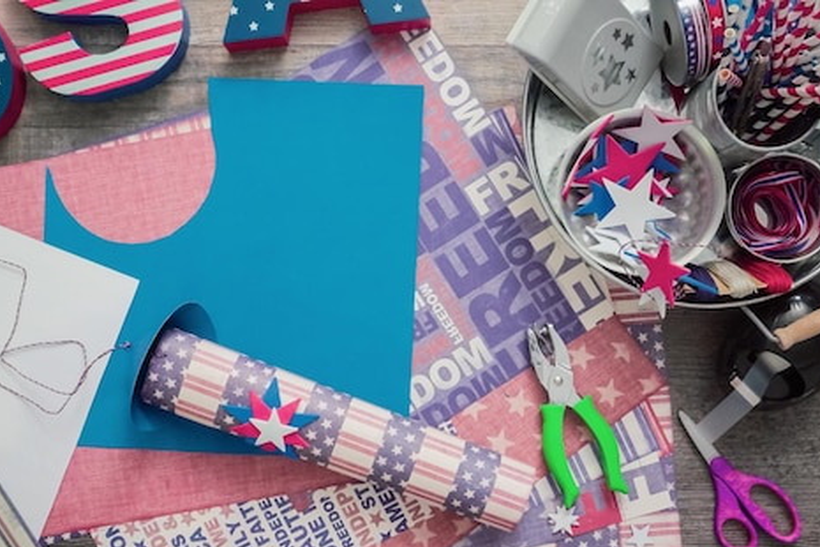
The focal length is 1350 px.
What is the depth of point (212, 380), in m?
1.08
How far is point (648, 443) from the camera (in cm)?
114.2
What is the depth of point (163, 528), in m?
1.13
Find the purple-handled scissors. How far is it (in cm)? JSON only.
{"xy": [741, 498], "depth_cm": 113.5}
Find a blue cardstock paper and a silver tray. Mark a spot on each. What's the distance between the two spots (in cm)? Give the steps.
Blue cardstock paper: at (277, 251), depth ≈ 115.3 cm
Silver tray: at (565, 129), depth ≈ 111.1 cm
Difference in the image plane ≈ 26.1 cm
Depth difference = 115.3 - 111.1 = 4.2 cm
Total distance = √(difference in the image plane² + depth difference²) = √(26.1² + 4.2²) = 26.4 cm
